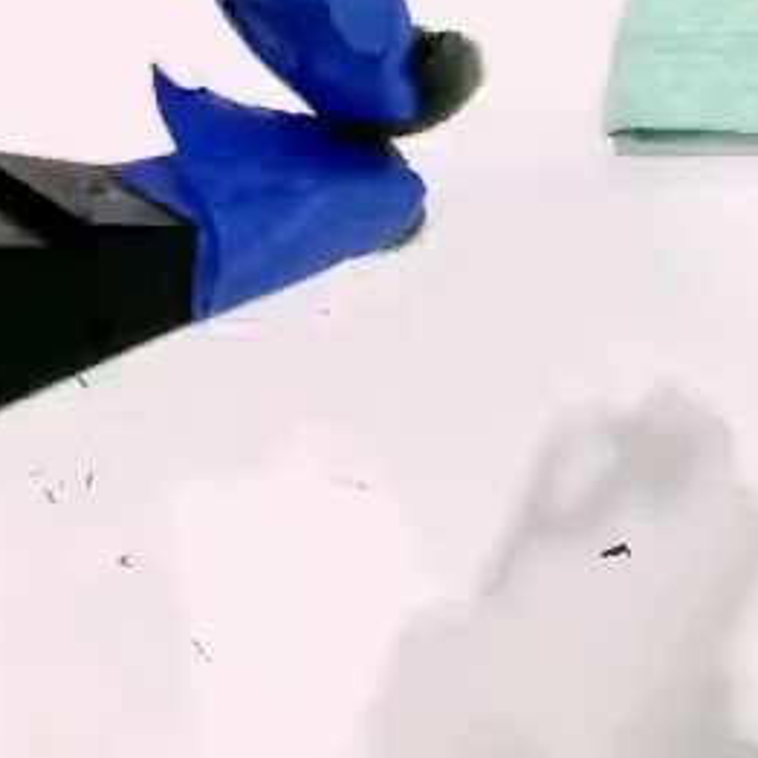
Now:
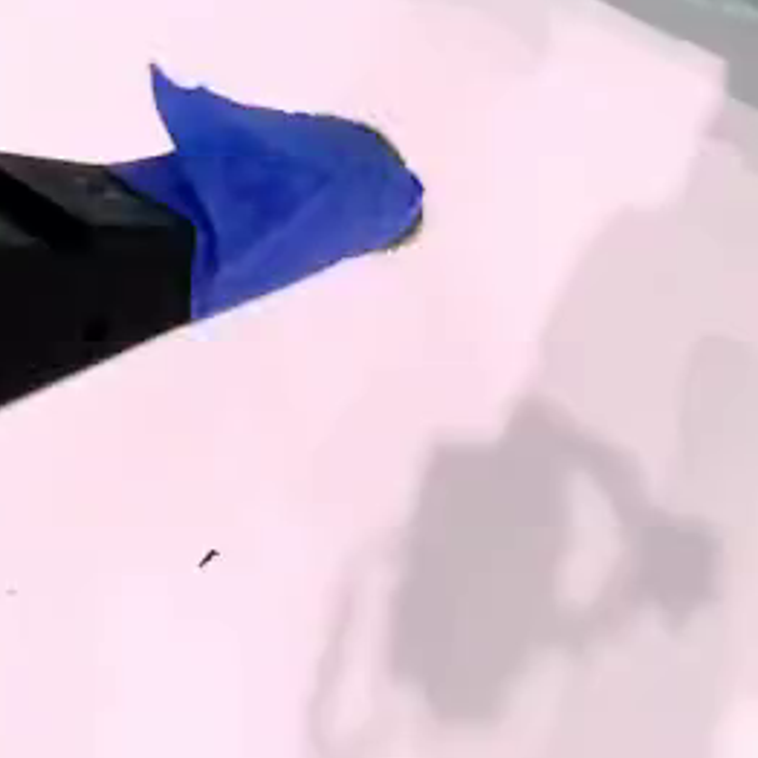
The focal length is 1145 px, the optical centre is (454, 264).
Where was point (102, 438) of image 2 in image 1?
[555, 328]
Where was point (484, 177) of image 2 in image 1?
out of view
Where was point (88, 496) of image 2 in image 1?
[515, 387]
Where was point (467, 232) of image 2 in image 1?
out of view
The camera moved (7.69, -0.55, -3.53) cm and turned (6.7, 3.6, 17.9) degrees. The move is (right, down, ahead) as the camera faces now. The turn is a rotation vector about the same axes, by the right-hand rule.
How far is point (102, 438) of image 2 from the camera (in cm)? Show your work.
Match in image 1: (555, 328)
Lens distortion: small
Corrected for the turn = (555, 328) rotated by (-6.7, -3.6, -17.9) degrees = (520, 438)
Disparity in x = 520 - 102 = 418 px
Pixels from centre = 520 - 454 = 66 px
Depth = (focal length * move right - pixels from centre * move ahead) / disparity = (1145 * 7.69 - 66 * (-3.53)) / 418 = (8805.05 - (-232.98)) / 418 = 9038.03 / 418 = 21.6 cm
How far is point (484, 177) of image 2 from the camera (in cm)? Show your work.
Match in image 1: out of view, so can't triangulate
Depth by eye ~ 17.1 cm
